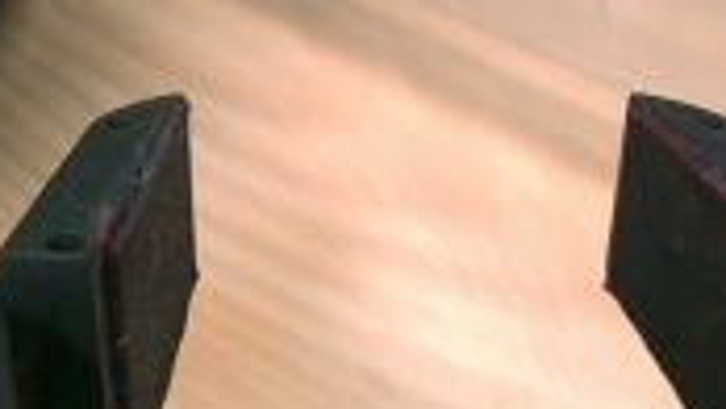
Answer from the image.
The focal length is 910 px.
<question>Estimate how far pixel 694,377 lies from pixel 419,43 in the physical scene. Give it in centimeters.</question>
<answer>about 17.4 cm</answer>
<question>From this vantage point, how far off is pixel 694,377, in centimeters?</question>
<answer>about 9.3 cm</answer>
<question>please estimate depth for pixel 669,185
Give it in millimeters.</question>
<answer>about 96 mm</answer>
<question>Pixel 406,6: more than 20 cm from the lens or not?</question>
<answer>yep</answer>
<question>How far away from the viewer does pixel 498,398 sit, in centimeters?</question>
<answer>about 19.7 cm</answer>
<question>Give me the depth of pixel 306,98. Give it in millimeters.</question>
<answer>about 245 mm</answer>
